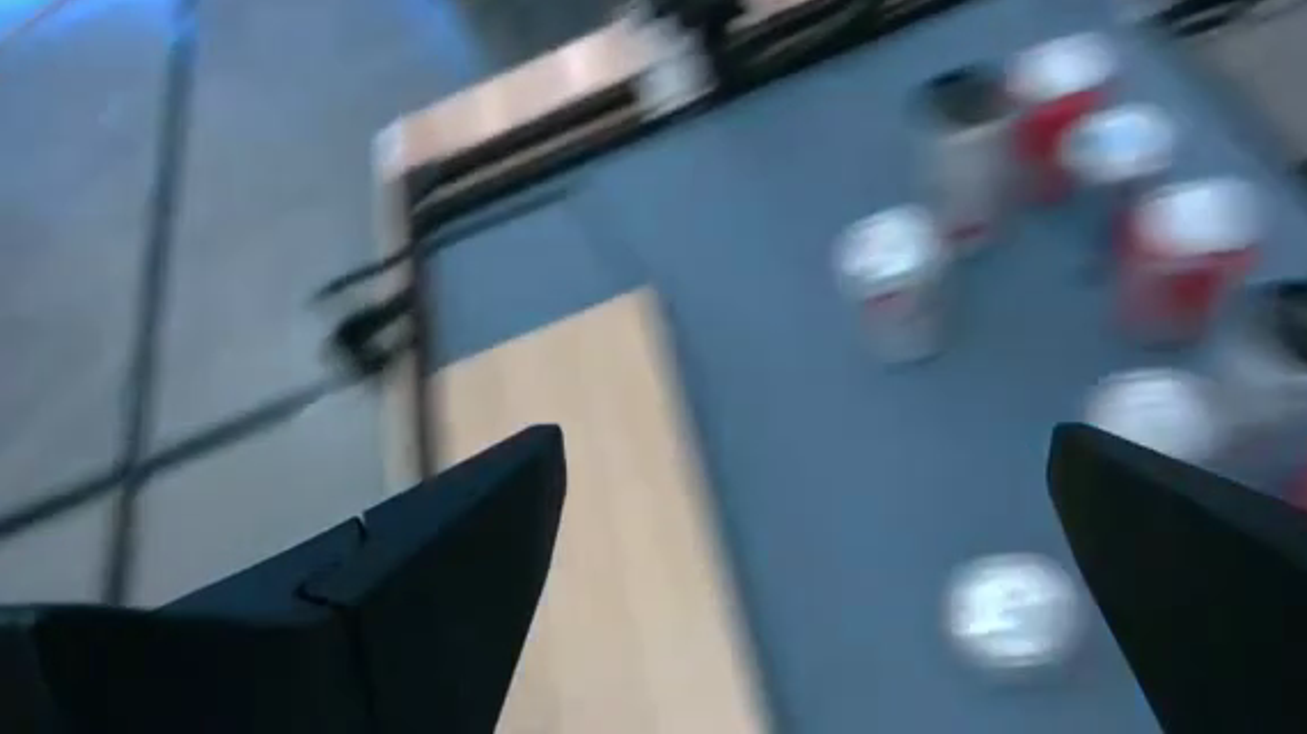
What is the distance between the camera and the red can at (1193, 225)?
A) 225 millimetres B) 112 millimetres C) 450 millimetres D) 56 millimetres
C
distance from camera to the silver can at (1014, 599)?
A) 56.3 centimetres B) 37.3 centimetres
B
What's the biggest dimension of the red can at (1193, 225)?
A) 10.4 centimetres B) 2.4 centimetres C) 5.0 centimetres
A
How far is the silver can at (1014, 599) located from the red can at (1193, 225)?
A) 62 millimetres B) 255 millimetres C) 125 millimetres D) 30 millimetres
B
